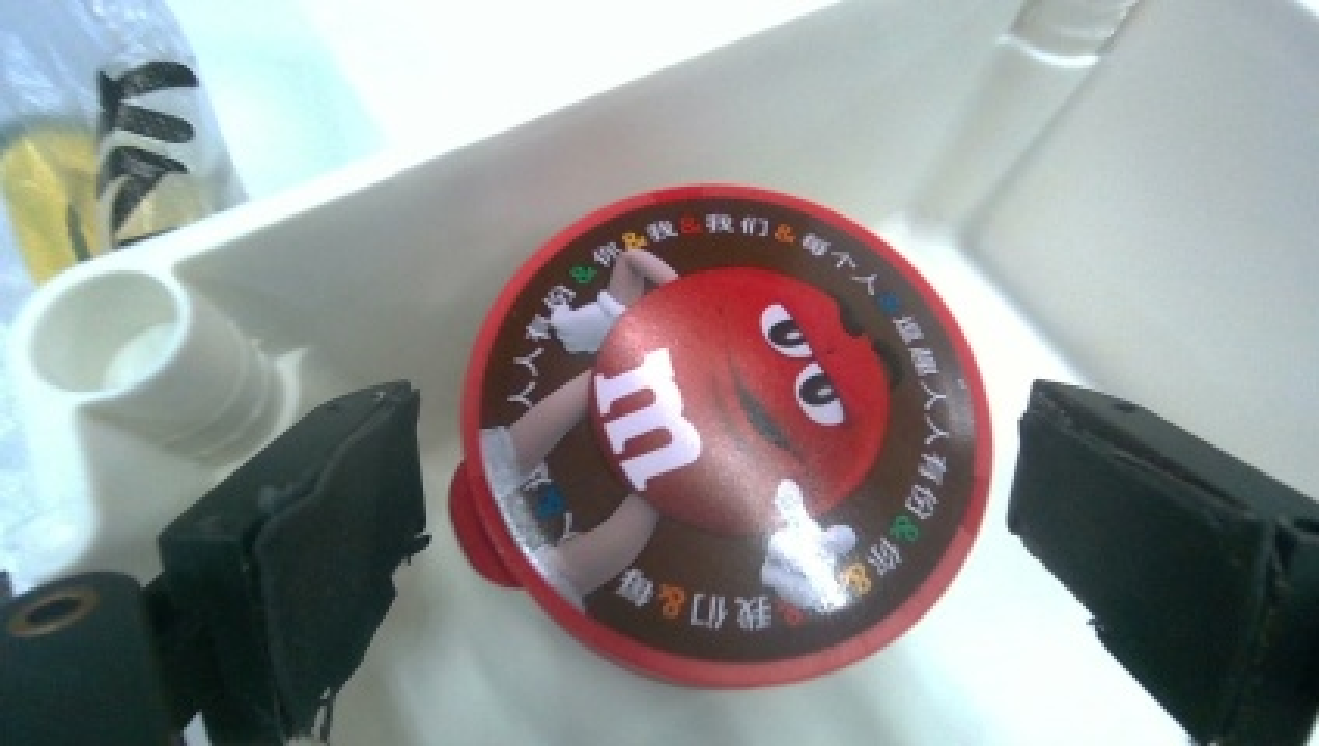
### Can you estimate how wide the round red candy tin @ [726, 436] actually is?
0.062 meters

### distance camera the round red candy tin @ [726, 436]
0.077 meters

